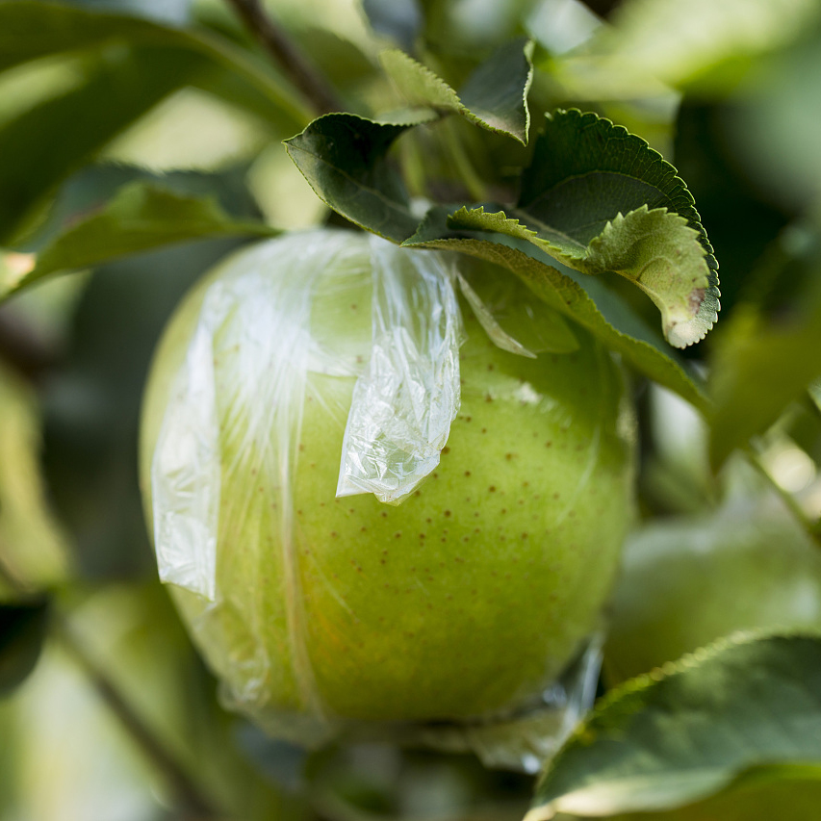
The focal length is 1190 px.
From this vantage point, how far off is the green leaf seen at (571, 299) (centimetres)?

17.5 cm.

